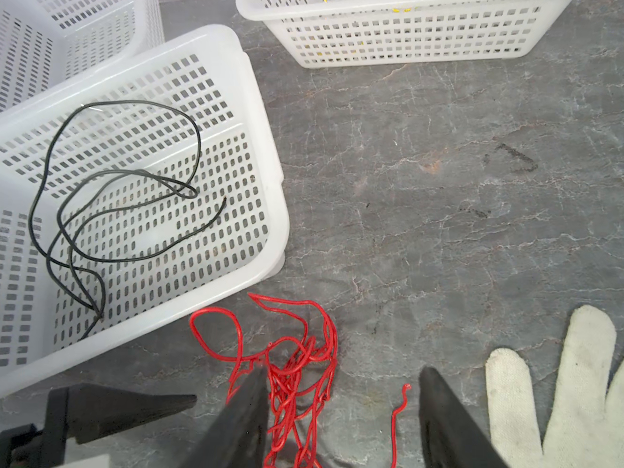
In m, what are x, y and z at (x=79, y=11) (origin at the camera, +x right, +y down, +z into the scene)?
(-0.403, -0.365, 0.564)

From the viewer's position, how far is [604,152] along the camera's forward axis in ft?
0.875

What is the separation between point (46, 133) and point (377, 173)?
0.363 meters

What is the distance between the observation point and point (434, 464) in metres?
0.082

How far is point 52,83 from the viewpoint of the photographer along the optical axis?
1.744 ft

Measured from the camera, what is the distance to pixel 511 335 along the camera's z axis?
0.249 meters

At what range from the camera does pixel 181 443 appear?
302 mm

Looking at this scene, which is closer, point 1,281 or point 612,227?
point 612,227

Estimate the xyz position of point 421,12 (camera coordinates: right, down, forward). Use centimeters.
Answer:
(10.4, -19.7, 27.5)

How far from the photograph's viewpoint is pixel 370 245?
1.006ft

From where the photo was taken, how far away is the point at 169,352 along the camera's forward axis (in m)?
0.334

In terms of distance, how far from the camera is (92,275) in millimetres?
384

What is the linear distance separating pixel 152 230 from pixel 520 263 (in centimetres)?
38.2

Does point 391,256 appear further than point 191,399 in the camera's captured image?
Yes

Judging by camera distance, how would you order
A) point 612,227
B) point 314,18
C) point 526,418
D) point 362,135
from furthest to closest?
point 362,135
point 314,18
point 612,227
point 526,418

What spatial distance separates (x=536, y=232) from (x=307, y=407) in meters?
0.245

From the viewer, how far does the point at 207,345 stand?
0.324m

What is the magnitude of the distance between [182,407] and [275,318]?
9.5cm

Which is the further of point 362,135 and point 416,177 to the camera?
point 362,135

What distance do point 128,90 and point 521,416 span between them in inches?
17.99

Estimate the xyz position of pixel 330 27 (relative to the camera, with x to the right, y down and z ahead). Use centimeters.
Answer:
(2.1, -20.3, 31.3)

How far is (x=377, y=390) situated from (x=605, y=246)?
224 mm

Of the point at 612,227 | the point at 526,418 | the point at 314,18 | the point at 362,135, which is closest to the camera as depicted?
the point at 526,418
